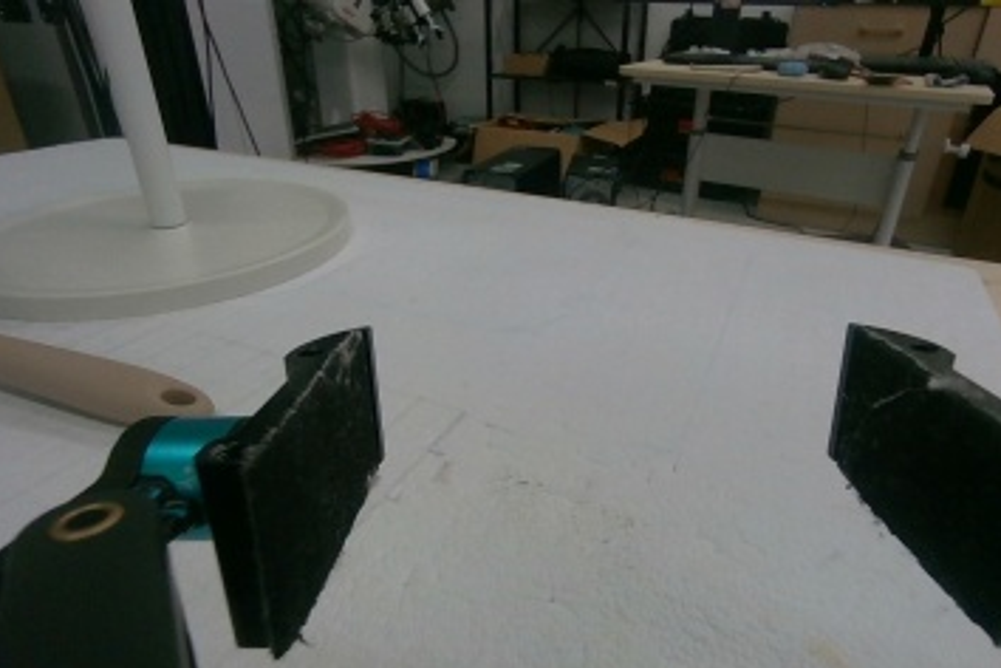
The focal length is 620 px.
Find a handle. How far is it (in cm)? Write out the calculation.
Location: (120, 392)
Edge pixels: (69, 407), (82, 355)
Apparent size = √((82 − 69)² + (407 − 355)²) = 54 px
Actual size ≈ 1.9 cm
Distance = focal length × actual size / apparent size = 620 × 1.9 / 54 = 21.8 cm
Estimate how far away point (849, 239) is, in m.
2.230
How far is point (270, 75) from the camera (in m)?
2.227
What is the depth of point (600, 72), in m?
3.041
